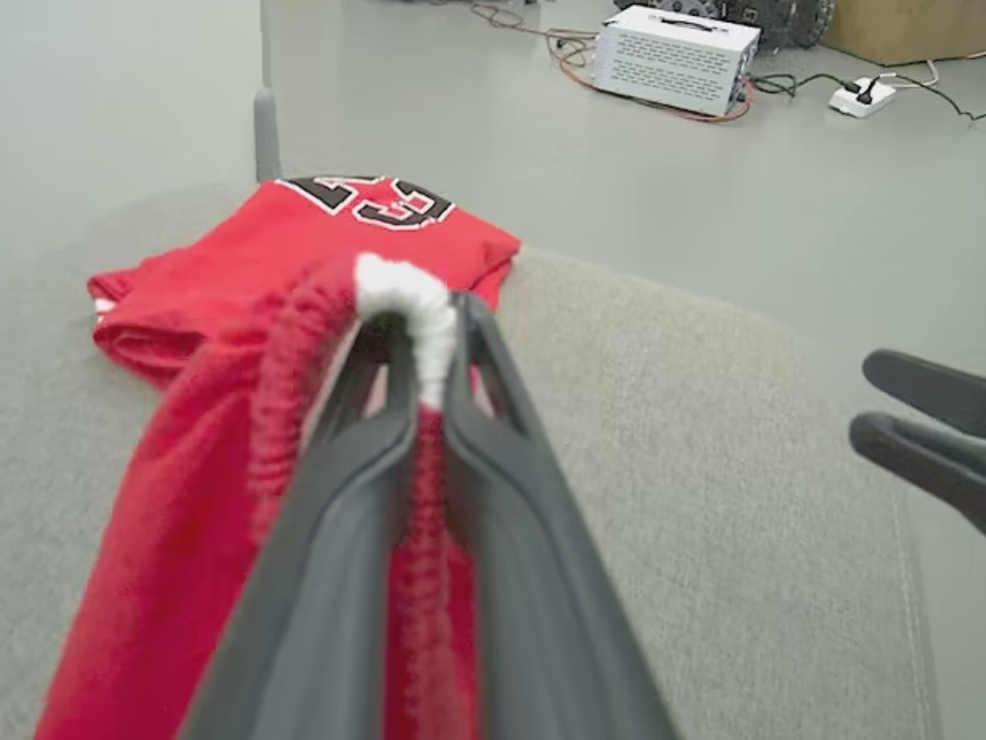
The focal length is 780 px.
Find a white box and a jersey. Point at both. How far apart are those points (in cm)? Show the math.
White box: at (671, 55), depth ≈ 172.0 cm
Jersey: at (312, 219), depth ≈ 45.5 cm
Offset in the image plane ≈ 79.9 cm
Depth offset = 172.0 − 45.5 = 126.5 cm
Distance = √(offset in the image plane² + depth offset²) = √(79.9² + 126.5²) = 149.6 cm
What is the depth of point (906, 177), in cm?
161.3
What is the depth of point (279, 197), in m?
0.46
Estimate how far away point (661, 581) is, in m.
0.31
